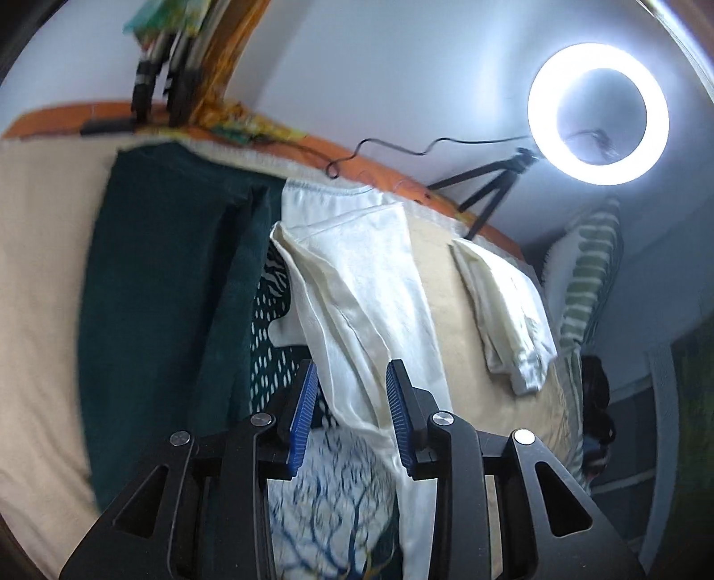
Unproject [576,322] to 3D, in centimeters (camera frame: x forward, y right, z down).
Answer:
(61.1, 66.9, 8.0)

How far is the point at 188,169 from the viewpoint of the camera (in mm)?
181

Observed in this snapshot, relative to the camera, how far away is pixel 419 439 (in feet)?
0.23

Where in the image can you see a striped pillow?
(584, 277)

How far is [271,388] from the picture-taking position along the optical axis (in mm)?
162

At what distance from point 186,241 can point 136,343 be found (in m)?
0.08

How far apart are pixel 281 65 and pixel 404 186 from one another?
26.3cm

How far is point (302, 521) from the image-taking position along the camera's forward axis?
5.05 inches

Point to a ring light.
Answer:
(597, 113)

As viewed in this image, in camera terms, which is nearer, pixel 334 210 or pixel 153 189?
pixel 153 189

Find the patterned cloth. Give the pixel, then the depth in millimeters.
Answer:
(321, 490), 146 millimeters

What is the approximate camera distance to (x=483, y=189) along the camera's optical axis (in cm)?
43.7

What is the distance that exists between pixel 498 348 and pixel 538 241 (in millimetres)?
644

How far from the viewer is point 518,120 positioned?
0.32 metres

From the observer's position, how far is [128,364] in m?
0.11

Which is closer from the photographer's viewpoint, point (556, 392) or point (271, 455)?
point (271, 455)

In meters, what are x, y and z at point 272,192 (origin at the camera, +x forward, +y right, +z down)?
(0.232, -0.073, -0.095)

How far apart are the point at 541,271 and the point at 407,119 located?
67.7 centimetres

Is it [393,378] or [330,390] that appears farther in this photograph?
[330,390]

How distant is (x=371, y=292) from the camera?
0.770ft
